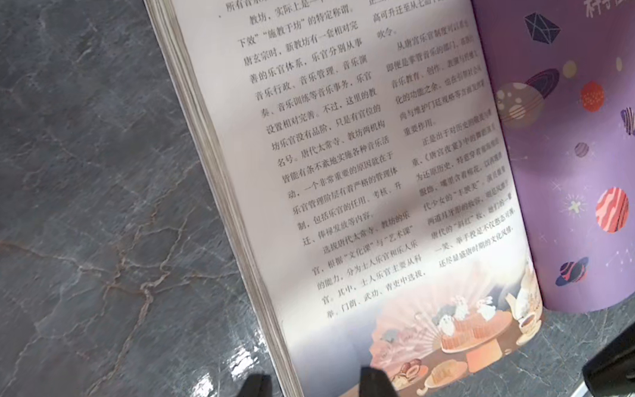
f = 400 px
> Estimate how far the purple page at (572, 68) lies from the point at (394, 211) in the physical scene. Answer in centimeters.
Around 12.8 centimeters
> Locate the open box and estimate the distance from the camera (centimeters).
I don't see the open box anywhere in the frame.
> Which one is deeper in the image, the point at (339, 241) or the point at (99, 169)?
The point at (339, 241)
